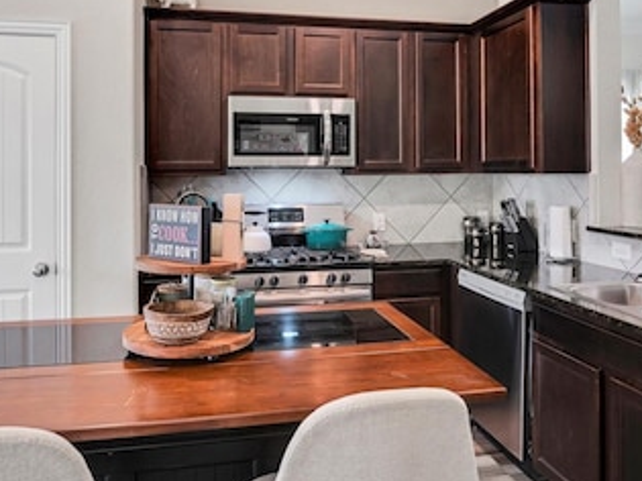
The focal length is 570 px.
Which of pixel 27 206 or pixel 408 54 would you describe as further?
pixel 408 54

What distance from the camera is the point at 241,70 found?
333cm

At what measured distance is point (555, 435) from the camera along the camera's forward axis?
251 centimetres

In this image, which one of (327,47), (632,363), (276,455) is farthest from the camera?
(327,47)

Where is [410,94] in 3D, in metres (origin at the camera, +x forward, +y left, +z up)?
(3.55, -0.57, 0.93)

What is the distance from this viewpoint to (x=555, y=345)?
2.46 metres

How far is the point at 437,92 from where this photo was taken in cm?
358

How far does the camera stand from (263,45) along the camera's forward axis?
11.0ft

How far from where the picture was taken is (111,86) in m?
2.74

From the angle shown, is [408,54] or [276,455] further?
[408,54]

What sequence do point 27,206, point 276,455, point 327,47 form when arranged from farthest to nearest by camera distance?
point 327,47 → point 27,206 → point 276,455

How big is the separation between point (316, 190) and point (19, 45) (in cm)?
193

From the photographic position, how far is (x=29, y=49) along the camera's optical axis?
2.66 meters

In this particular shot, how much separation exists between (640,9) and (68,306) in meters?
4.29

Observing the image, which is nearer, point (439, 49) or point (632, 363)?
point (632, 363)

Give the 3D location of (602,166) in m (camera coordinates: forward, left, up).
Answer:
(2.95, -1.45, 0.40)

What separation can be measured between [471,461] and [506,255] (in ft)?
8.16

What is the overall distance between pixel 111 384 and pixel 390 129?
2545mm

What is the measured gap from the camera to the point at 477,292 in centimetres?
304

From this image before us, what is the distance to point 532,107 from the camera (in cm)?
293

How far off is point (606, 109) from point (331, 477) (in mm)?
2576

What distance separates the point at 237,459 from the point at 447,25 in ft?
9.62

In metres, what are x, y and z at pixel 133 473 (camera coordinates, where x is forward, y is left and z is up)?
(1.48, 0.47, -0.57)
